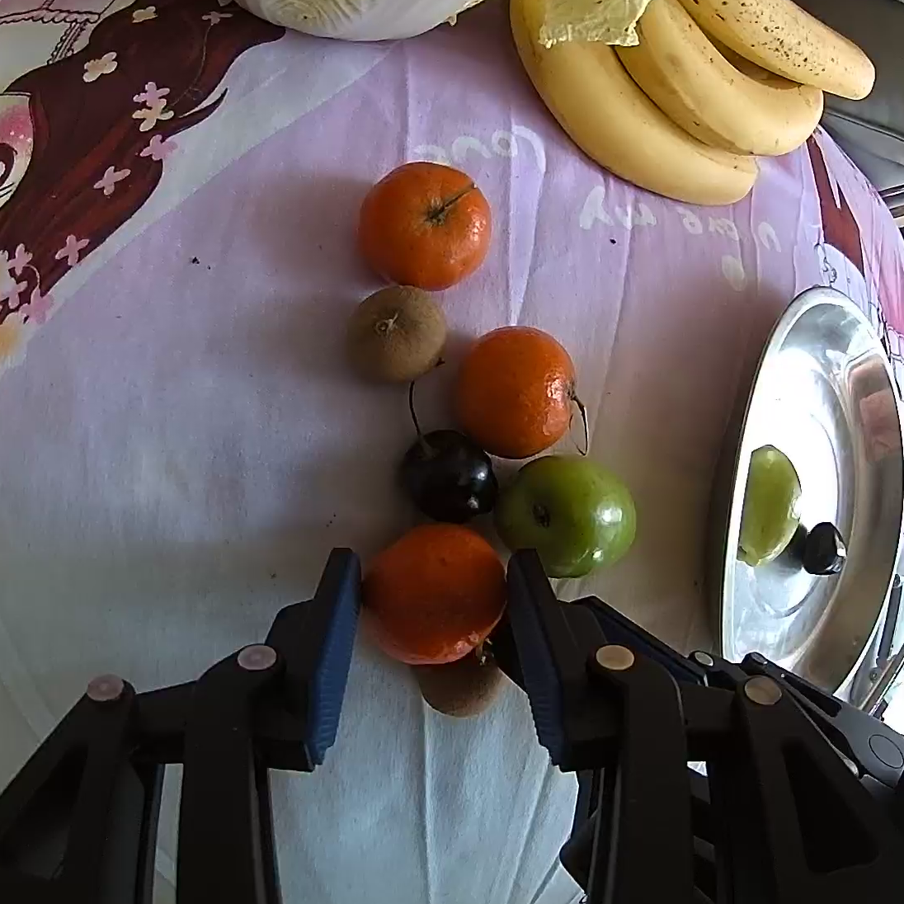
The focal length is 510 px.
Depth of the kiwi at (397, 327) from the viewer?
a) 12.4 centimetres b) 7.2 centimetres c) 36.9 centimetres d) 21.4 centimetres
a
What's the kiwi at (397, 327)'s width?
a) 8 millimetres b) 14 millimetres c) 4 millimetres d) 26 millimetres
d
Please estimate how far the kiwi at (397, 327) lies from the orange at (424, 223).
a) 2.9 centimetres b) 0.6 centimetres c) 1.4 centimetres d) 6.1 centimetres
a
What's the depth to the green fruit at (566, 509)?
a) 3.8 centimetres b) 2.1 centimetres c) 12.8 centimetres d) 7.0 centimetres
c
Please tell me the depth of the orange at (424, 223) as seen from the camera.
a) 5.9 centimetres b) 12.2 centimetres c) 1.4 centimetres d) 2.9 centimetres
b
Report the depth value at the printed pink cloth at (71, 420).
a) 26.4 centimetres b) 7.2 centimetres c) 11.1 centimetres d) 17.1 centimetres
c
